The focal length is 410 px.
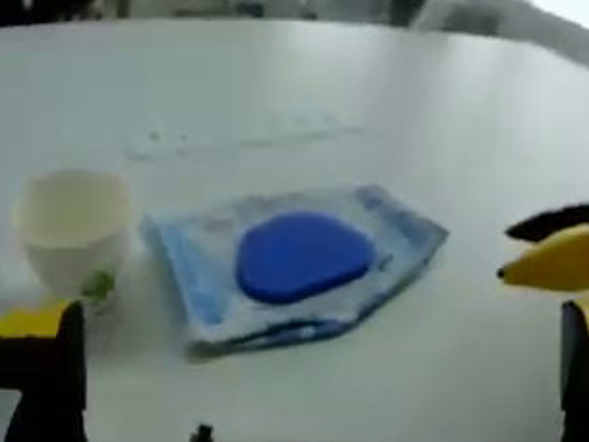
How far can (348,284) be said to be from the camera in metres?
0.30

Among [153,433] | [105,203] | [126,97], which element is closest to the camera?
[153,433]

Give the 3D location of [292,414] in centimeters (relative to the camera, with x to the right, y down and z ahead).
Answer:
(-0.3, 11.1, 21.5)

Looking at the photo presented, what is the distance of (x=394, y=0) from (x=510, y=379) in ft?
8.21

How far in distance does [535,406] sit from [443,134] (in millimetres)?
414

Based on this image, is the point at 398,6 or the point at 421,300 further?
the point at 398,6

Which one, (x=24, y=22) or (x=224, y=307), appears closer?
(x=224, y=307)

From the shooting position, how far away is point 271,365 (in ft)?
0.79

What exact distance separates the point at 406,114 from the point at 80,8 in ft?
7.70

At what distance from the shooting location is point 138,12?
99.45 inches

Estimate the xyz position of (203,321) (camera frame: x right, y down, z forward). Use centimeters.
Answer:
(-5.4, 6.2, 24.1)

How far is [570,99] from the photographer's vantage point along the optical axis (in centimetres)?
86.9

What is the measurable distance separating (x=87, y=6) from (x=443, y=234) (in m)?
2.59

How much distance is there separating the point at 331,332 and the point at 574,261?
161 millimetres

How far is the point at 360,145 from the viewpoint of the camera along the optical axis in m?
0.48

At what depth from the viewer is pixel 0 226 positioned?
27.5 centimetres

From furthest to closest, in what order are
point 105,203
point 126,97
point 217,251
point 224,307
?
point 126,97 > point 217,251 > point 224,307 > point 105,203

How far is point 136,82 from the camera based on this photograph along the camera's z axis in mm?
533

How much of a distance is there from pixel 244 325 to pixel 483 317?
17.7cm

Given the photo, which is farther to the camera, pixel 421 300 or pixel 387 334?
pixel 421 300

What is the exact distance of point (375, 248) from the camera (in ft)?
1.07

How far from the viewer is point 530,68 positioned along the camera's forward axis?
42.76 inches

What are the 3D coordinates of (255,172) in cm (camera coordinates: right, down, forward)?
(-3.8, -4.7, 40.2)
